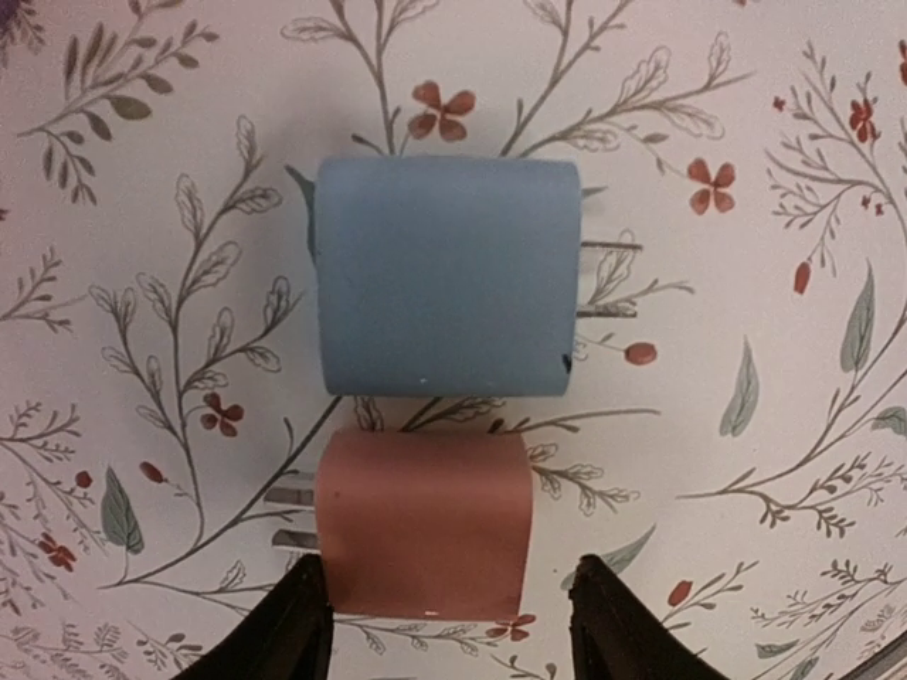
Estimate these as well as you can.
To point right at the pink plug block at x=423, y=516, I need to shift 5 mm left and 20 mm up.
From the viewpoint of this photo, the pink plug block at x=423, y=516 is 85 mm away.
